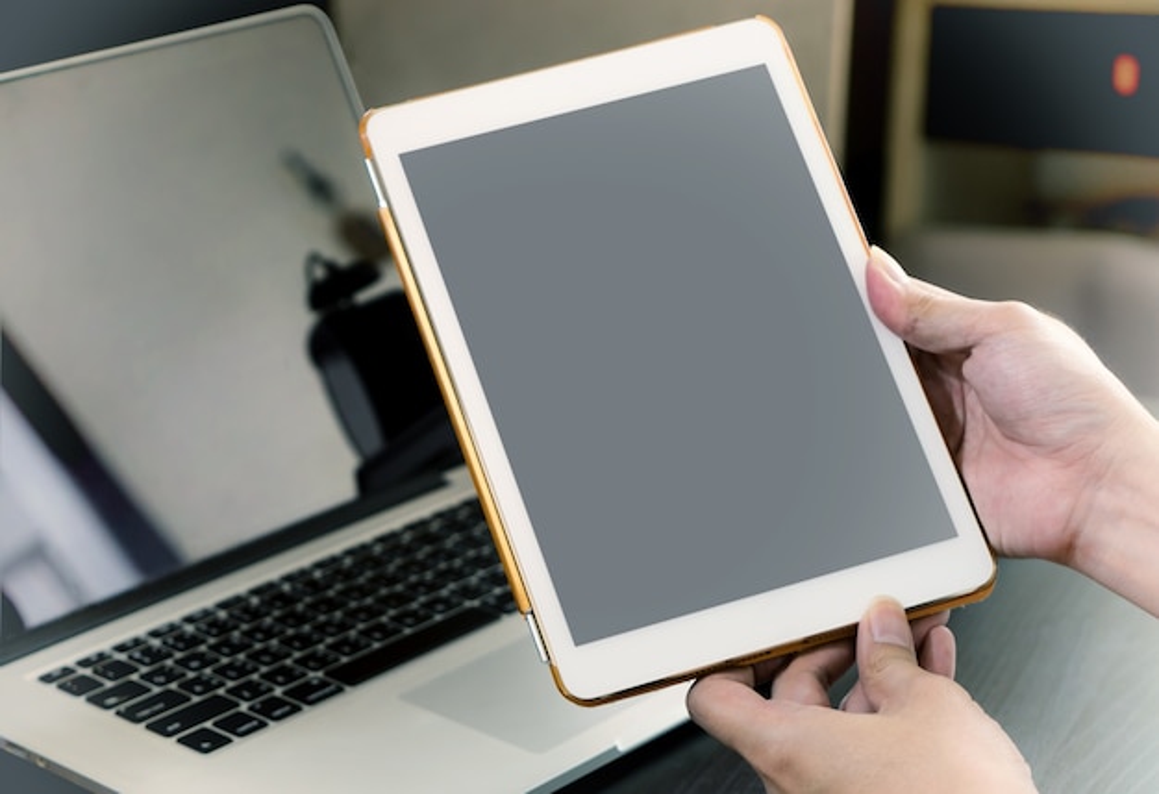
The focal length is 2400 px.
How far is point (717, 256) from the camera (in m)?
1.050
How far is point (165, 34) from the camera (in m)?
1.270
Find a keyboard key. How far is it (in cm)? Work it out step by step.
Position in the image: (410, 646)
Opposite edges: (332, 678), (493, 613)
Apparent span = sqrt((493 - 332)**2 + (678 - 613)**2) = 174 px
Physical span ~ 8.3 cm
Depth = focal length * physical span / apparent span = 2400 * 8.3 / 174 = 114.5 cm
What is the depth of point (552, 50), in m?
1.348
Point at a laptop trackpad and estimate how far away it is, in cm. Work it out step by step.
Position in the image: (508, 700)
Opposite edges: (410, 691), (613, 713)
Apparent span = sqrt((613 - 410)**2 + (713 - 691)**2) = 204 px
Physical span ~ 9.4 cm
Depth = focal length * physical span / apparent span = 2400 * 9.4 / 204 = 110.6 cm
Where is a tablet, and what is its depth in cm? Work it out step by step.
Position in the image: (667, 358)
Opposite edges: (528, 74), (806, 641)
Apparent span = sqrt((806 - 528)**2 + (641 - 74)**2) = 631 px
Physical span ~ 27.2 cm
Depth = focal length * physical span / apparent span = 2400 * 27.2 / 631 = 103.5 cm
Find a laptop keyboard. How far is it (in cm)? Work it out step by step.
Position in the image: (300, 633)
Opposite edges: (97, 707), (497, 559)
Apparent span = sqrt((497 - 97)**2 + (707 - 559)**2) = 427 px
Physical span ~ 20.5 cm
Depth = focal length * physical span / apparent span = 2400 * 20.5 / 427 = 115.2 cm
